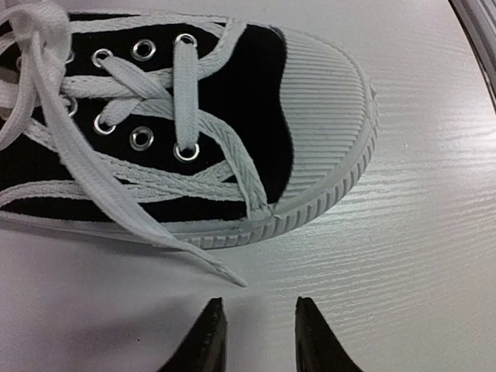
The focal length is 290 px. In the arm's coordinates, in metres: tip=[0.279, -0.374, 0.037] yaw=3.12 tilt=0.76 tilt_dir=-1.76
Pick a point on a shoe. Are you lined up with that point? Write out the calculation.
Shoe: pixel (218, 129)
Spot straight below the gripper: (251, 298)
Error right in the image ≈ -0.016 m
Error up in the image ≈ 0.061 m
Image right, in the arm's axes = (cos(yaw), sin(yaw)) = (cos(3.12), sin(3.12)) = (-1.000, 0.022)
Image up, in the arm's axes = (-sin(yaw), cos(yaw)) = (-0.022, -1.000)
Move = error right × image right + error up × image up = -0.016 × (-1.000, 0.022) + 0.061 × (-0.022, -1.000) = (0.015, -0.061) m
Target = tip + move = (0.279, -0.374) + (0.015, -0.061) = (0.294, -0.435) m
Length of the move = √(0.015² + (-0.061)²) = 0.063 m
Lined up (within 0.02 m)? 0.063 ≥ 0.02, so no
